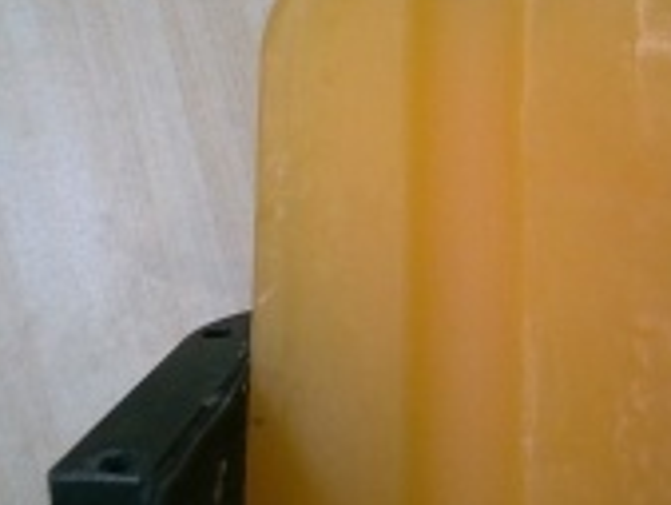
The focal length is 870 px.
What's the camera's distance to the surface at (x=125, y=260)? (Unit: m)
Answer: 0.191 m from the camera.
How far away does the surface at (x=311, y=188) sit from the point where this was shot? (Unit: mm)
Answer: Somewhere near 79 mm.
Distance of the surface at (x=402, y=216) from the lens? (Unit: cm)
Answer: Depth: 7.7 cm.
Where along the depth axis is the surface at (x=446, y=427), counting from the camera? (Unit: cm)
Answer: 7.4 cm or so.
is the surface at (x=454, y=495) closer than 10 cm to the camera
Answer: Yes.
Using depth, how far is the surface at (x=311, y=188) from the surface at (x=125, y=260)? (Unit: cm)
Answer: Close to 12.0 cm.
